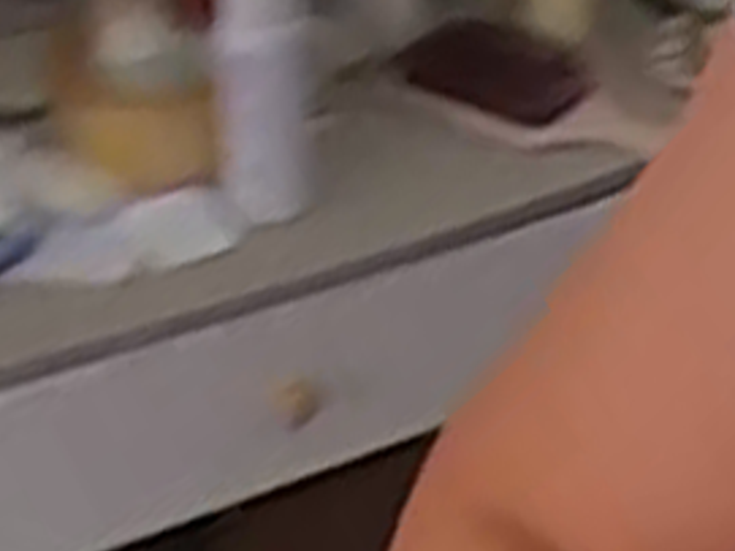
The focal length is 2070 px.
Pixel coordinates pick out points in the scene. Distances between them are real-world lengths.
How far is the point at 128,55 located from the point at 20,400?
20.9cm

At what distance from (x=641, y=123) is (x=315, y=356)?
24.4 centimetres

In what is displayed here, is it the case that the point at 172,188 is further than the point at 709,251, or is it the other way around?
the point at 172,188

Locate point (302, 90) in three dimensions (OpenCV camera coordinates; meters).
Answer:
(-0.034, -0.098, 1.112)

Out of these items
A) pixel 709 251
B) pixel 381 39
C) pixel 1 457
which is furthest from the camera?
pixel 381 39

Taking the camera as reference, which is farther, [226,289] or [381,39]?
[381,39]

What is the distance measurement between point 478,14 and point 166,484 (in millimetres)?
356

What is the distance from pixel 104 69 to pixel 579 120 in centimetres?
26.5

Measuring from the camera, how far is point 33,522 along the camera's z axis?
3.487 ft

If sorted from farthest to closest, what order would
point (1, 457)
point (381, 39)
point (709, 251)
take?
point (381, 39) > point (1, 457) > point (709, 251)

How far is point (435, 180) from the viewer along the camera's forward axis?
1174 mm

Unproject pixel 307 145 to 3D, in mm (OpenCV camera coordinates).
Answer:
(-32, -70, 1122)

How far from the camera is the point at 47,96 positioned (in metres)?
1.171

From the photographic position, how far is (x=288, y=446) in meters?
1.115

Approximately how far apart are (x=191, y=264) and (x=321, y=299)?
0.071m

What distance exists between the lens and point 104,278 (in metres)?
1.065

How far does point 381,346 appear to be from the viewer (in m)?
1.117

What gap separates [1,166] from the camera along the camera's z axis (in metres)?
1.125

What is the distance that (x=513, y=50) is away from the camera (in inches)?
49.88

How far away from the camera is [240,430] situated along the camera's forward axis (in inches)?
43.15

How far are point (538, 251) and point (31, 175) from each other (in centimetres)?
27.6

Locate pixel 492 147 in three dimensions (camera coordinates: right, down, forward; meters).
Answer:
(0.070, -0.072, 1.162)
